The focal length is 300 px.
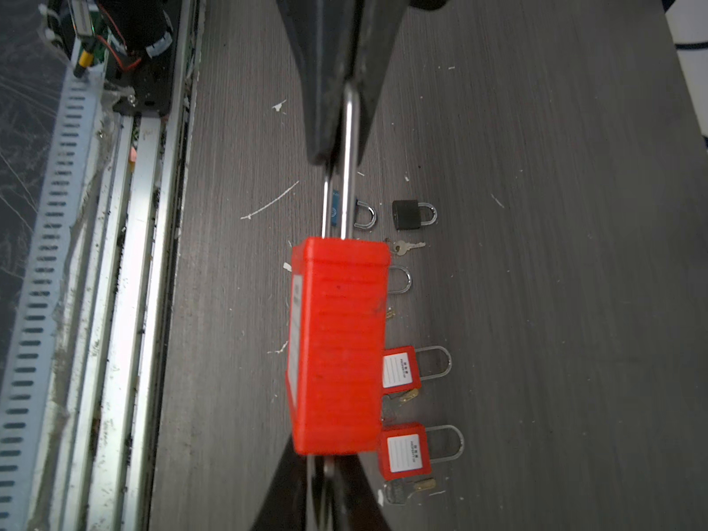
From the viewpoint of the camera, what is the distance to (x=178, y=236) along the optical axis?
308 mm

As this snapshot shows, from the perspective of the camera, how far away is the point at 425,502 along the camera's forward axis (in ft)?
0.970

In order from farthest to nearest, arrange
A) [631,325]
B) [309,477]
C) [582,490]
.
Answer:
[631,325] > [582,490] > [309,477]

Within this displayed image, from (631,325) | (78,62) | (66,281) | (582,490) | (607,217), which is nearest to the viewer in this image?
(66,281)

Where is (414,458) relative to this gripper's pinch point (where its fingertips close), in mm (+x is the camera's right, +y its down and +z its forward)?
(66, 117, 190)

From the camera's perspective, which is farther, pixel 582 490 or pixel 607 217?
pixel 607 217

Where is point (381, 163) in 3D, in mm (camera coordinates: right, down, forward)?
(31, -117, 372)

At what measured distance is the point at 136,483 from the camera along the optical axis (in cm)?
24.5

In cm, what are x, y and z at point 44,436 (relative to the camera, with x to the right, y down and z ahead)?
(-27.5, 14.2, 23.5)

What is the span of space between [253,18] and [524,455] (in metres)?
0.583

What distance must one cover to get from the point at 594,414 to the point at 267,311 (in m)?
0.372

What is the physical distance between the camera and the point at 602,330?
380 mm

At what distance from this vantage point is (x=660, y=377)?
1.253ft

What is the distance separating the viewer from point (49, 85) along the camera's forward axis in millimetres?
303

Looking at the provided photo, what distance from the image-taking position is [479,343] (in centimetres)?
34.5

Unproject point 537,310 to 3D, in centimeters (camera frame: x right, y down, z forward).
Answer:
(20.9, 4.9, 36.9)

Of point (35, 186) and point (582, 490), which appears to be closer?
point (35, 186)

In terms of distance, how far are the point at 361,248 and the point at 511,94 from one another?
479mm

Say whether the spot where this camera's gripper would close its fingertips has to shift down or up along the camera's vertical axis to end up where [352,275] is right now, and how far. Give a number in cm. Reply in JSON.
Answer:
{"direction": "up", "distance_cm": 4.9}

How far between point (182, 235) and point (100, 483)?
225mm

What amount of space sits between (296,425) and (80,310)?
12.68 inches

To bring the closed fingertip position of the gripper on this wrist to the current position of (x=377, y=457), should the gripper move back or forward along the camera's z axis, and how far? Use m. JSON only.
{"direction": "forward", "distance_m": 0.201}

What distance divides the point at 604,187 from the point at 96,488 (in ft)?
2.131

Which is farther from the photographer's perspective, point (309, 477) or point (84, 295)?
point (84, 295)

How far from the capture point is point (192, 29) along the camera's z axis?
362 millimetres

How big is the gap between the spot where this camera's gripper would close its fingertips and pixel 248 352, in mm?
223

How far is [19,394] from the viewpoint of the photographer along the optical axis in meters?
0.237
